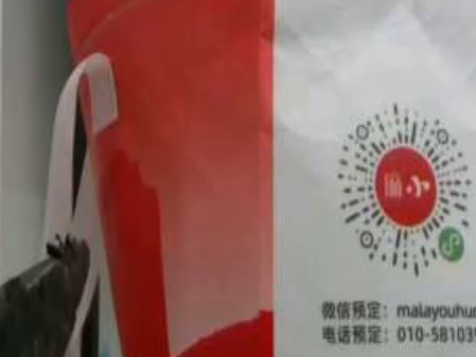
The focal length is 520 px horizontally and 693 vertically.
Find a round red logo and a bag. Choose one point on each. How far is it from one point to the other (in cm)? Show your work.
Round red logo: at (405, 175), depth: about 18.2 cm
Bag: at (299, 48), depth: about 18.8 cm
Difference in the image plane: about 5.1 cm
Depth difference = 18.8 - 18.2 = 0.6 cm
Total distance = sqrt(difference in the image plane^2 + depth difference^2) = sqrt(5.1^2 + 0.6^2) = 5.1 cm
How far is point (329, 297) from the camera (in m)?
0.18
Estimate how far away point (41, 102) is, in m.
0.97
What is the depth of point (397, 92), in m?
0.19
